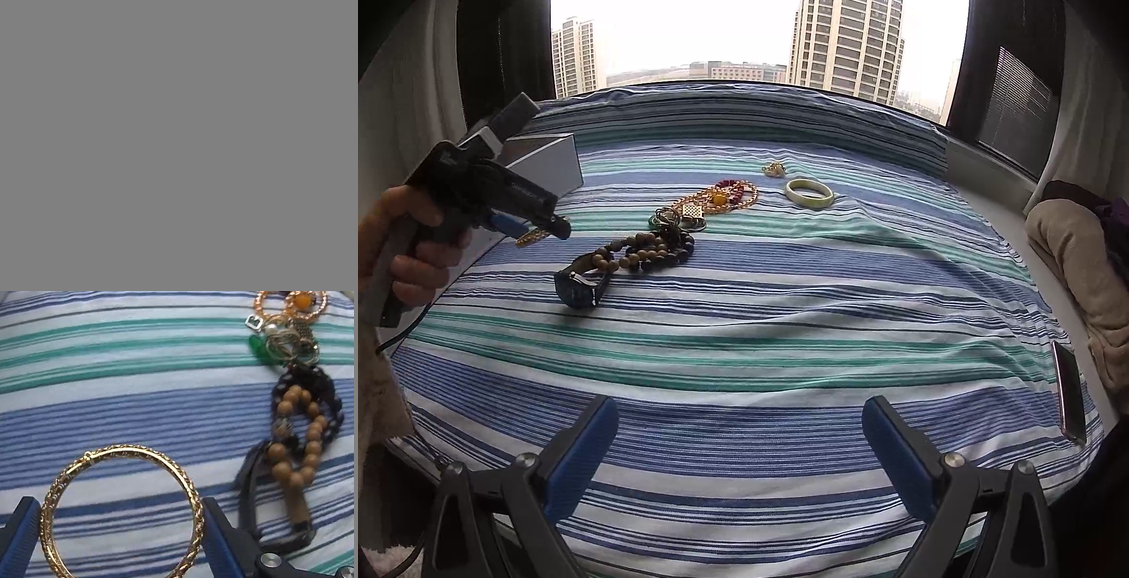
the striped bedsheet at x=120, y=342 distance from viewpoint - 7.9 in
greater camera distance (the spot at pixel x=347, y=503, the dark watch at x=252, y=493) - the spot at pixel x=347, y=503
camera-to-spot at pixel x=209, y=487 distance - 7.1 in
